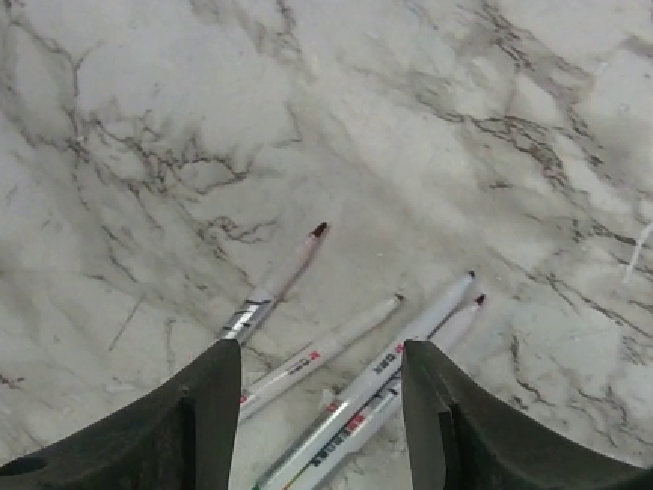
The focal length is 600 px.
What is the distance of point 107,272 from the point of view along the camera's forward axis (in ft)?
0.879

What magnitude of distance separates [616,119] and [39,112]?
0.247 metres

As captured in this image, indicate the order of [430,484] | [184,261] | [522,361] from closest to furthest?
[430,484] < [522,361] < [184,261]

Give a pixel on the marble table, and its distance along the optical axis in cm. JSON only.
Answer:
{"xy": [89, 94], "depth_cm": 27.2}

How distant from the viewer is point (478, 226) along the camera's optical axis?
0.231 meters

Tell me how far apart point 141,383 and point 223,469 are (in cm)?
15.3

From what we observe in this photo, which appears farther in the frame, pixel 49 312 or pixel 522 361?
pixel 49 312

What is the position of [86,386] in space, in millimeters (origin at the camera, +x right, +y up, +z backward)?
(-109, -64, -269)

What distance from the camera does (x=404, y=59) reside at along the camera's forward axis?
240 mm

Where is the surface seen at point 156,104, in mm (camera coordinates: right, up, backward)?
(-74, 61, -264)

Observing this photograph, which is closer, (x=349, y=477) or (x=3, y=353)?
(x=349, y=477)

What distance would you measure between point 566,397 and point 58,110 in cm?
25.1

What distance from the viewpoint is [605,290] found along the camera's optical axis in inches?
8.64

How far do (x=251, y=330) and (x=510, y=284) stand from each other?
108 mm

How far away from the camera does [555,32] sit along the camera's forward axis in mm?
226

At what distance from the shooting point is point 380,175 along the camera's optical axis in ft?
0.790

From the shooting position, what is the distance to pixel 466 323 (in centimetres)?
22.9

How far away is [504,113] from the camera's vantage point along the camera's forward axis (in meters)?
0.230
